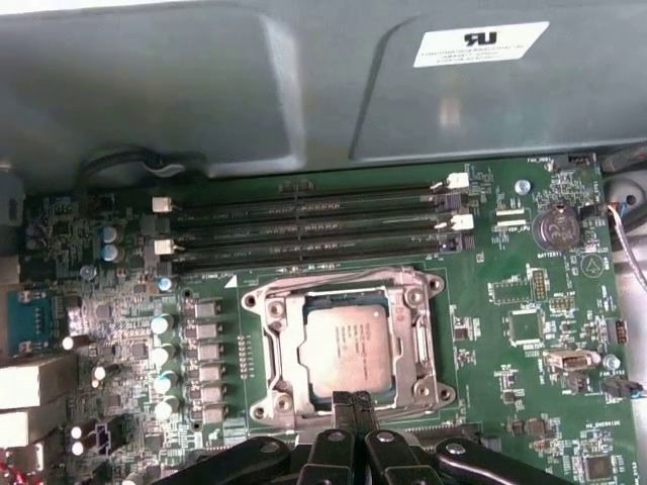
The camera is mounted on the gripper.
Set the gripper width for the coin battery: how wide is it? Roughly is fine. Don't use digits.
Two centimetres
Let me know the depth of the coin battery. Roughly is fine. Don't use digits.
Twenty centimetres
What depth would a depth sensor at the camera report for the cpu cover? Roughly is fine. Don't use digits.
Twenty centimetres
